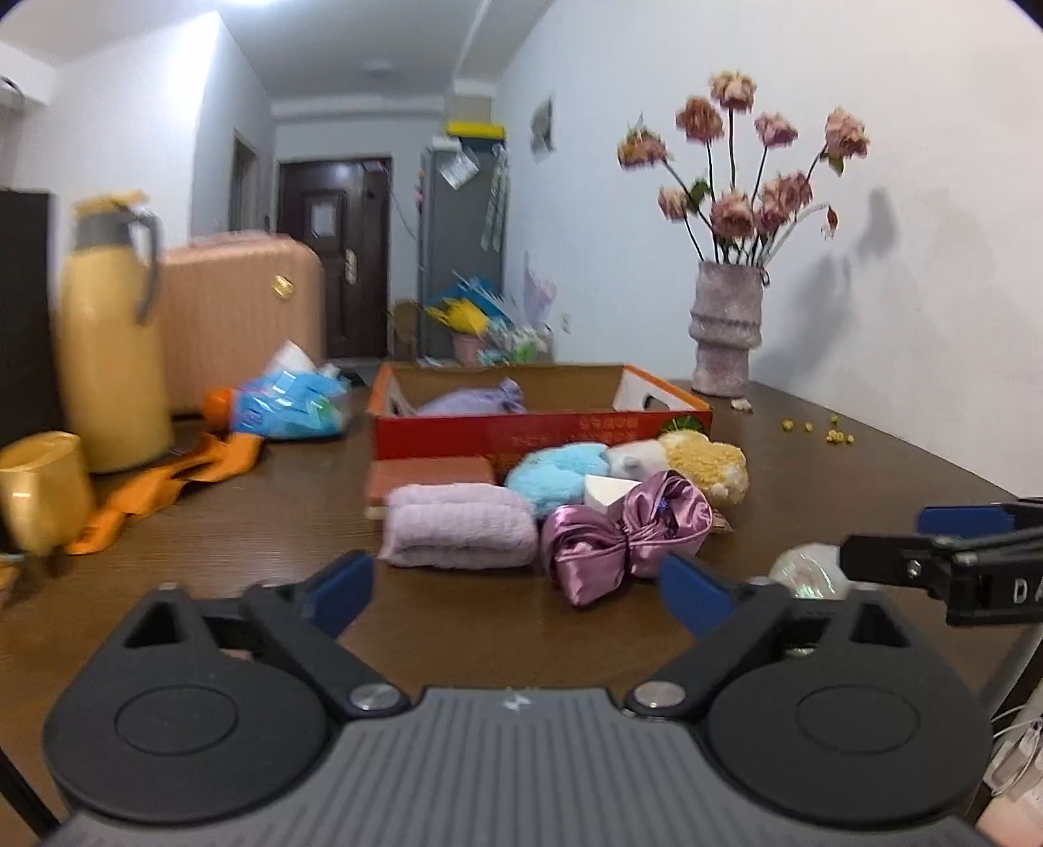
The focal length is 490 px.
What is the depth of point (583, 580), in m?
0.275
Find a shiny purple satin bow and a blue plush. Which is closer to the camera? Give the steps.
Shiny purple satin bow: pixel (623, 538), depth ≈ 29.5 cm
Blue plush: pixel (559, 476), depth ≈ 35.7 cm
Depths: 29.5 < 35.7
Closer: shiny purple satin bow
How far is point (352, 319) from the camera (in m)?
4.547
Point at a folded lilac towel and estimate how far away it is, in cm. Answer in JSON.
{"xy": [458, 533], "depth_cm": 29.6}
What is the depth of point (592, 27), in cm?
149.2
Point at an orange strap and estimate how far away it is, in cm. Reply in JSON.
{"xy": [170, 483], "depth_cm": 37.0}
